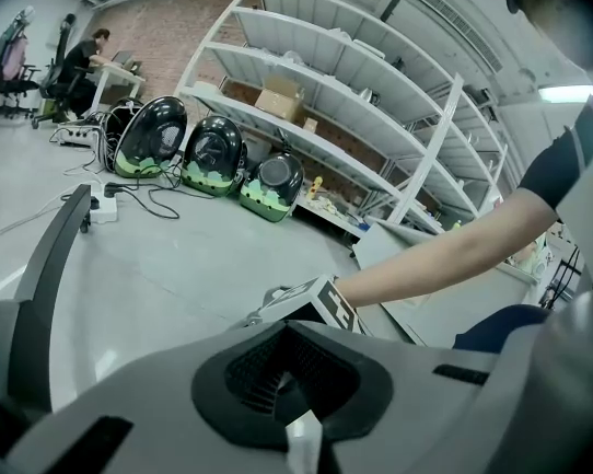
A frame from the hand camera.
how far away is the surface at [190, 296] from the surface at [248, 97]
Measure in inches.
roughly 79.2in

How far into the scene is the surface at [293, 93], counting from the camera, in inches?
That's 35.5in.

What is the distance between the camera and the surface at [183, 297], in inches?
10.5in from the camera.

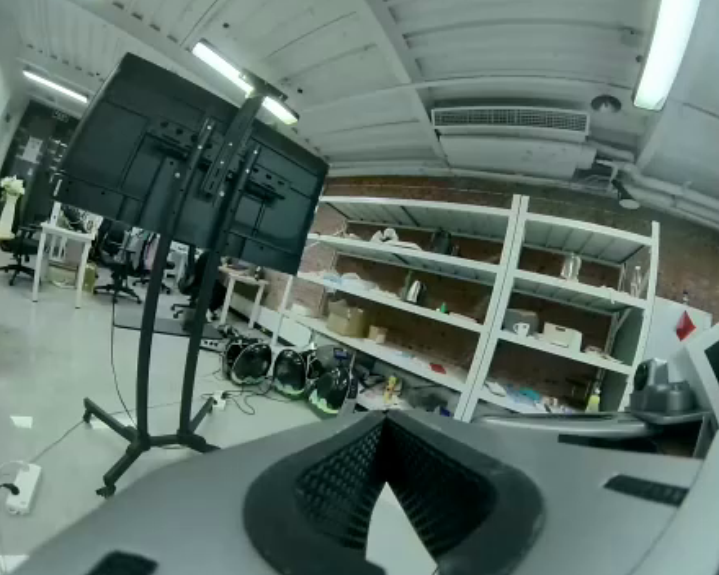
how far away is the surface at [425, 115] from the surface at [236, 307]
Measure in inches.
roughly 156.7in

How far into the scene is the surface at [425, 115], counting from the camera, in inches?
That's 77.3in.

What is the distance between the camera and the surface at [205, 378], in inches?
70.2in from the camera.

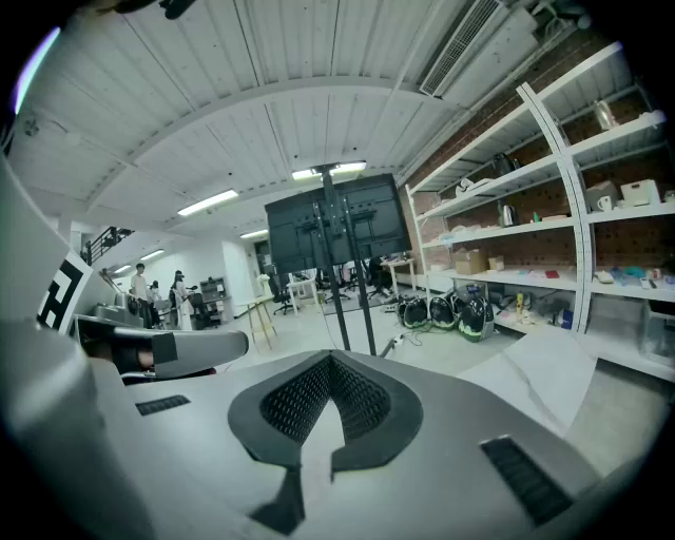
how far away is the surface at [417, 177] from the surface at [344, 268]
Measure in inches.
roughly 106.4in

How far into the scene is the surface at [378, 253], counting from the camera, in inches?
That's 48.0in.

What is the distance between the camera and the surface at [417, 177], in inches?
109.4in from the camera.

